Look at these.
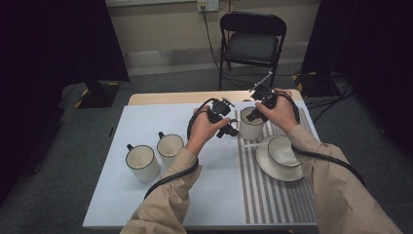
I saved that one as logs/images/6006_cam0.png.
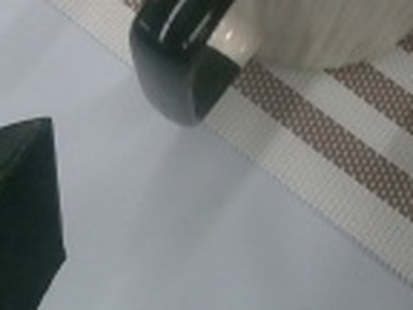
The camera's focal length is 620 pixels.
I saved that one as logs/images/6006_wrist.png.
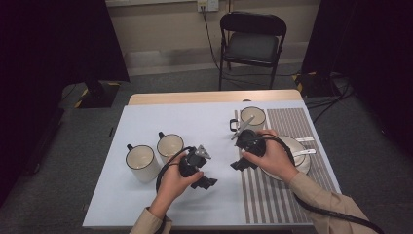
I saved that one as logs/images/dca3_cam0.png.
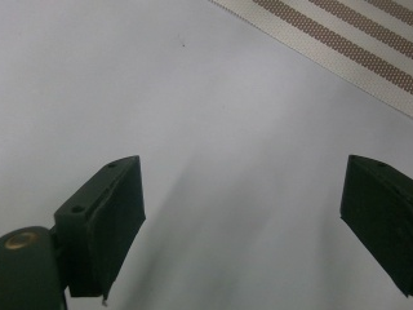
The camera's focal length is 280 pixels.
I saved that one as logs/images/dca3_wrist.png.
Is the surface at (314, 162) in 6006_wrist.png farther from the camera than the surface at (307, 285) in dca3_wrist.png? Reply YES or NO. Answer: YES
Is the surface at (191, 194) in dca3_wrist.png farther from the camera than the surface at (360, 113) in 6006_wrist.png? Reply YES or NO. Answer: NO
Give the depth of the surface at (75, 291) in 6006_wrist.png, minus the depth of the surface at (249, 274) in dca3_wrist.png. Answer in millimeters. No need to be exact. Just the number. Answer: 53
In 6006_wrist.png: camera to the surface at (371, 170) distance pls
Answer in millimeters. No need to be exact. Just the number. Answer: 187
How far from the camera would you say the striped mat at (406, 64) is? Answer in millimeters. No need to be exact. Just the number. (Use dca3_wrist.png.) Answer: 161
